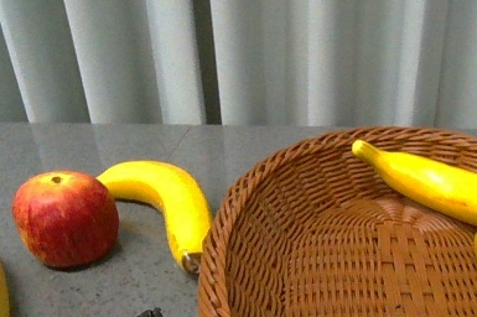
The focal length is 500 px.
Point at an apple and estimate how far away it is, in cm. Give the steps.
Pixel: (66, 218)
Opposite edges: (51, 171), (82, 264)
Apparent size = sqrt((82 - 51)^2 + (264 - 171)^2) = 98 px
Actual size: about 7.3 cm
Distance from the camera = focal length * actual size / apparent size = 500 * 7.3 / 98 = 37.2 cm
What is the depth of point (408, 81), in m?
0.63
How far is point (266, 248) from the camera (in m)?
0.35
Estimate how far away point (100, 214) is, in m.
0.37
